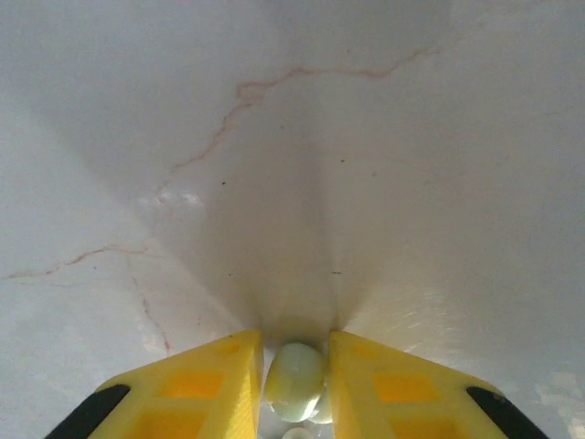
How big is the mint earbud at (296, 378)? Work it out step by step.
Actual size ≈ 1.9 cm
Edges: (279, 416), (311, 347)
Apparent size = sqrt((311 - 279)^2 + (416 - 347)^2) = 76 px
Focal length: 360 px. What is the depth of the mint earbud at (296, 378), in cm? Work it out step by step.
Depth = focal length * actual size / apparent size = 360 * 1.9 / 76 = 9.0 cm
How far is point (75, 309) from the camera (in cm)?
9.6
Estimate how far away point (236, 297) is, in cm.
8.5
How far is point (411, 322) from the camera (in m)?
0.083
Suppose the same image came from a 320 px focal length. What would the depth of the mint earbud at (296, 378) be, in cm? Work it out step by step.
Depth = focal length * actual size / apparent size = 320 * 1.9 / 76 = 8.0 cm
